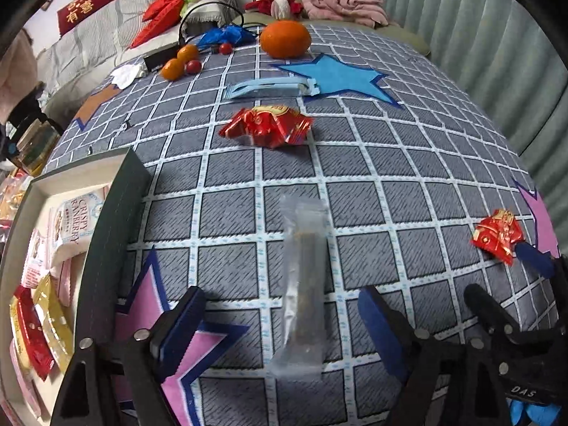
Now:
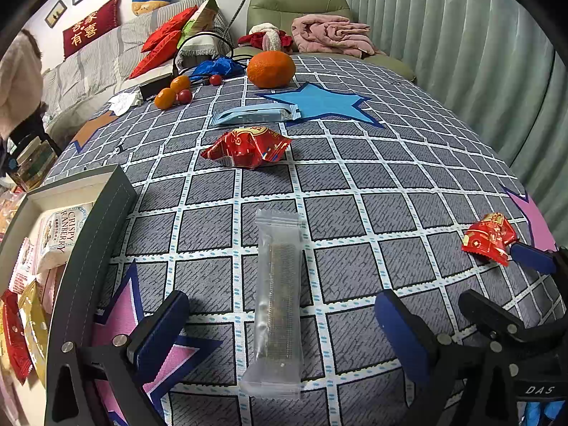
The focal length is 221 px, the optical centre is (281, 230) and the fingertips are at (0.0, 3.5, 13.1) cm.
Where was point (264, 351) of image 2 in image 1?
[291, 338]
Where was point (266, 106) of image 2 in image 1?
[283, 80]
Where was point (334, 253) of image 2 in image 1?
[355, 241]
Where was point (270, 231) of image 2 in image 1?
[295, 219]
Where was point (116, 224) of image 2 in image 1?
[131, 209]
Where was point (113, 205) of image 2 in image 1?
[127, 191]
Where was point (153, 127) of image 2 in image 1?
[162, 101]
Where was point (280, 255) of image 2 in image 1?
[305, 244]
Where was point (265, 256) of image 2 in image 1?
[291, 245]
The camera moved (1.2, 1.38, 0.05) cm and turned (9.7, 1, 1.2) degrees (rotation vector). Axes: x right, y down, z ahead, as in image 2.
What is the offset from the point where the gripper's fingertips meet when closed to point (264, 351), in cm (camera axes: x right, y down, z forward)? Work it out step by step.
Same point in image 1: (291, 338)
Lens distortion: too large to triangulate
Estimated depth ≈ 9.4 cm
Right of the camera ≈ -0.8 cm
Down from the camera ≈ 5.8 cm
From the fingertips = (right, down, depth) - fingertips = (-0.8, 5.8, 9.4) - (0.0, 3.5, 13.1) = (-0.8, 2.3, -3.7) cm
Between the fingers? maybe
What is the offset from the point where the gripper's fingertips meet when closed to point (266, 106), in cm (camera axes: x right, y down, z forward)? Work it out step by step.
Same point in image 1: (283, 80)
Lens distortion: too large to triangulate
Estimated depth ≈ 21.3 cm
Right of the camera ≈ -1.6 cm
Down from the camera ≈ -13.5 cm
From the fingertips = (right, down, depth) - fingertips = (-1.6, -13.5, 21.3) - (0.0, 3.5, 13.1) = (-1.6, -17.0, 8.2) cm
Between the fingers? no
